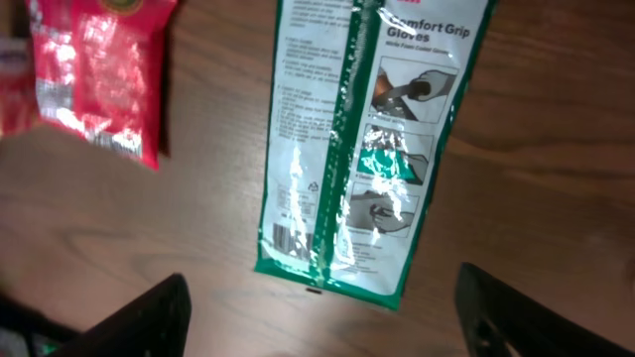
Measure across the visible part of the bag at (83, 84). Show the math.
Physical span ~ 9.0 cm
Edges: (36, 84), (160, 84)
Apparent span = 160 - 36 = 124 px
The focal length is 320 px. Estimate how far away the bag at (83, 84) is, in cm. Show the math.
Distance = focal length * physical span / apparent span = 320 * 9.0 / 124 = 23.2 cm
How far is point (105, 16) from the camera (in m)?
0.22
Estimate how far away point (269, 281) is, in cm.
32.9
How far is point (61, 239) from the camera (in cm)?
37.5
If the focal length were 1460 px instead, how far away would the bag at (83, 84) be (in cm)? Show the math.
Distance = focal length * physical span / apparent span = 1460 * 9.0 / 124 = 106.0 cm
